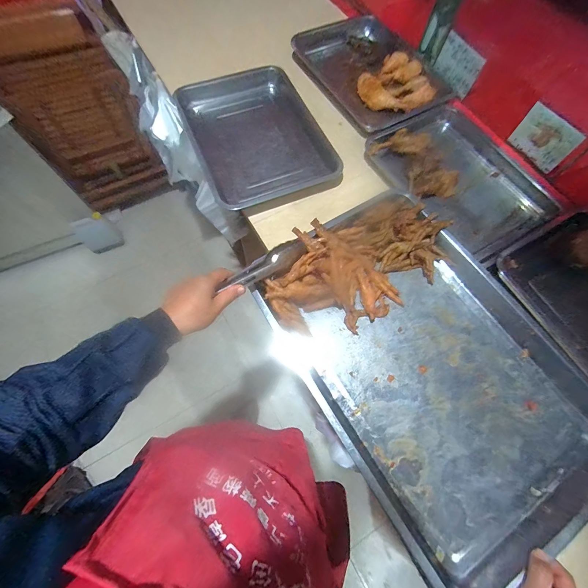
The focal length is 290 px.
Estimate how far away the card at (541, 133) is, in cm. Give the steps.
Opposite edges: (522, 120), (567, 156)
Actual size ≈ 12.8 cm
Size in the image = √((567 − 522)² + (156 − 120)²) = 58 px
Distance = focal length × actual size ÷ size in the image = 290 × 12.8 ÷ 58 = 64.0 cm
